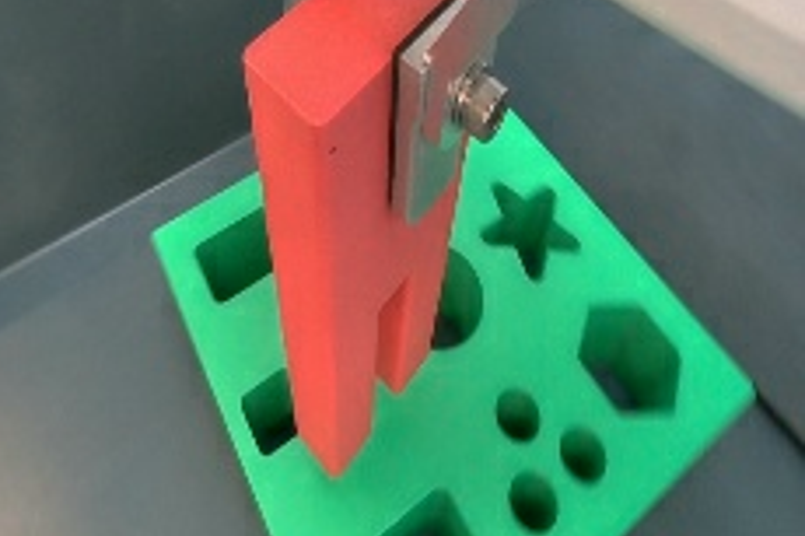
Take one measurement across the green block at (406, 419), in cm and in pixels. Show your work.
Physical span ≈ 23.6 cm
Opposite edges: (248, 483), (684, 308)
Span in pixels = √((684 - 248)² + (483 - 308)²) = 470 px
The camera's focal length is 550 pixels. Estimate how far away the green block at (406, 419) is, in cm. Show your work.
Distance from the camera = focal length × physical span / span in pixels = 550 × 23.6 / 470 = 27.6 cm
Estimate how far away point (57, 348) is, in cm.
33.1
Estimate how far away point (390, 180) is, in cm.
13.6
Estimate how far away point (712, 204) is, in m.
0.334
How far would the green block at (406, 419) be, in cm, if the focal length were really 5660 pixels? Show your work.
Distance from the camera = focal length × physical span / span in pixels = 5660 × 23.6 / 470 = 284.2 cm
